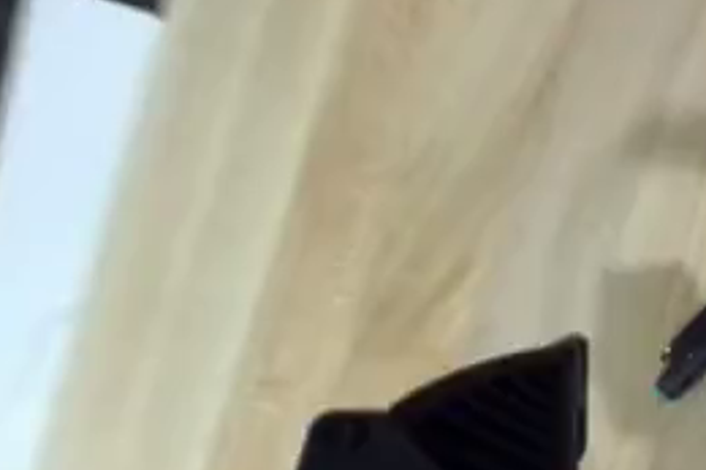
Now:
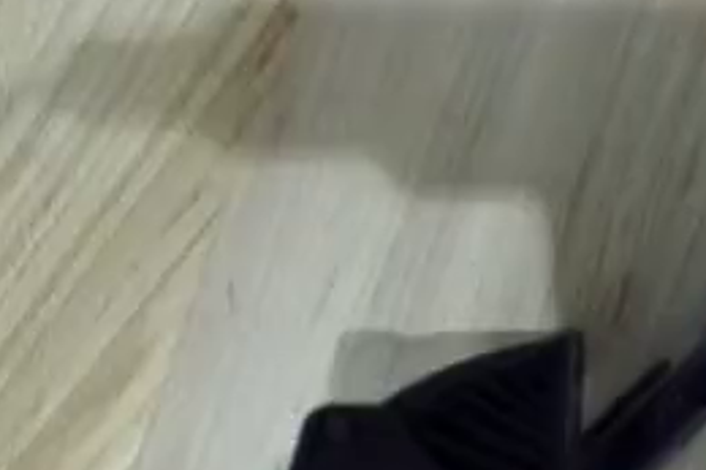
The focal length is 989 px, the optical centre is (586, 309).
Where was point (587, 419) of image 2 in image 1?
out of view
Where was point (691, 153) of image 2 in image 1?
out of view
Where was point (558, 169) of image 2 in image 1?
[691, 155]
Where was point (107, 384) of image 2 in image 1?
[455, 280]
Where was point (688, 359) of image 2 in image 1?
out of view
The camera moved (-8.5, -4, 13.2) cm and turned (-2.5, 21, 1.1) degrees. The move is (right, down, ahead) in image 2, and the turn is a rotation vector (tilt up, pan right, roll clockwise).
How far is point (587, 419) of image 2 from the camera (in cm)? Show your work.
Same point in image 1: out of view, so can't triangulate
Depth ≈ 20.8 cm
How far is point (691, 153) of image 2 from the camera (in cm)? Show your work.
Same point in image 1: out of view, so can't triangulate
Depth ≈ 20.4 cm
